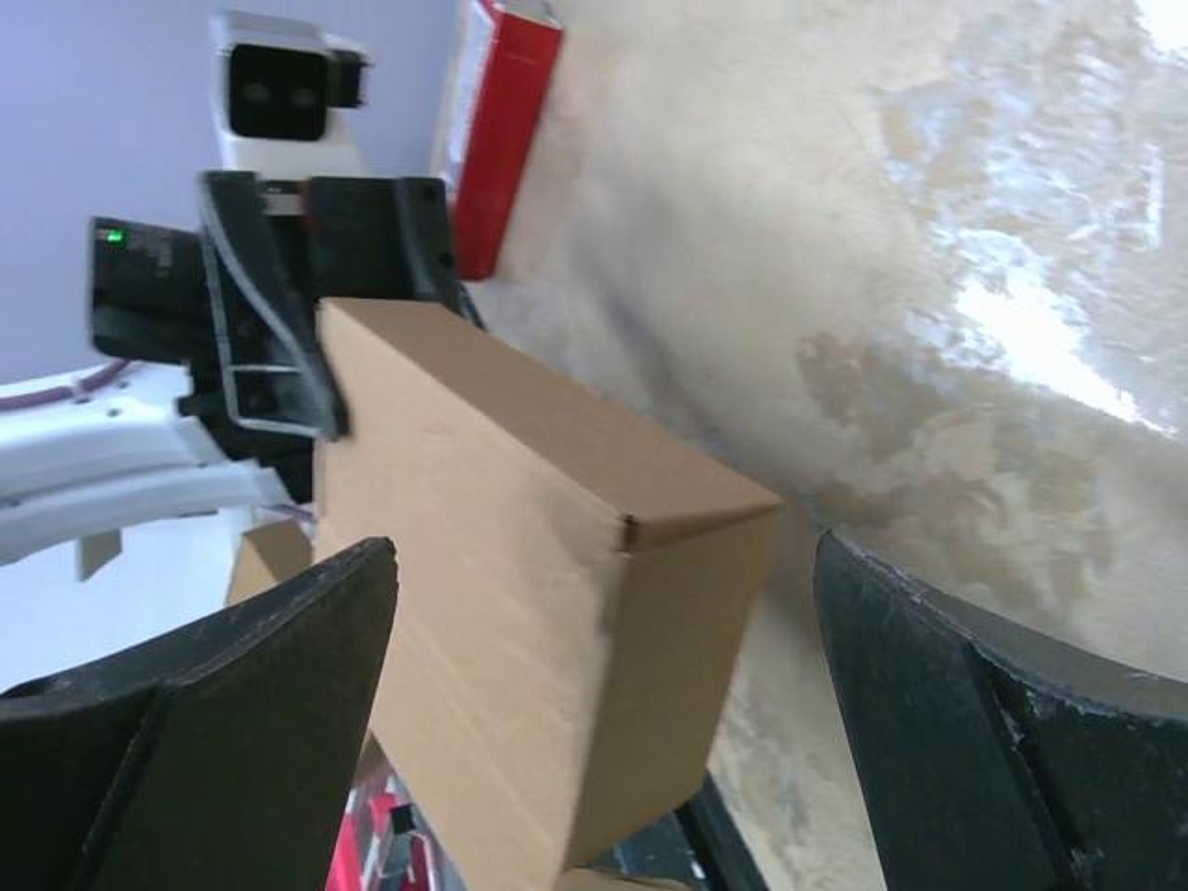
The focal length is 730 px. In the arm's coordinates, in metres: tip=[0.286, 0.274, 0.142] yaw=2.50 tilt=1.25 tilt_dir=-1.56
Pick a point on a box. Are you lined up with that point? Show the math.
Box: pixel (583, 557)
Spot straight below the gripper: (601, 544)
Gap right in the picture ≈ -0.006 m
Gap up in the picture ≈ -0.003 m
Picture right, in the arm's axes = (cos(yaw), sin(yaw)) = (cos(2.50), sin(2.50)) = (-0.801, 0.598)
Picture up, in the arm's axes = (-sin(yaw), cos(yaw)) = (-0.598, -0.801)
Move = gap right * picture right + gap up * picture up = -0.006 * (-0.801, 0.598) + (-0.003) * (-0.598, -0.801) = (0.007, -0.001) m
New position = tip + move = (0.286, 0.274) + (0.007, -0.001) = (0.293, 0.273) m
Distance to move = sqrt(0.007^2 + (-0.001)^2) = 0.007 m
Lined up (within 0.02 m)? 0.007 < 0.02, so yes
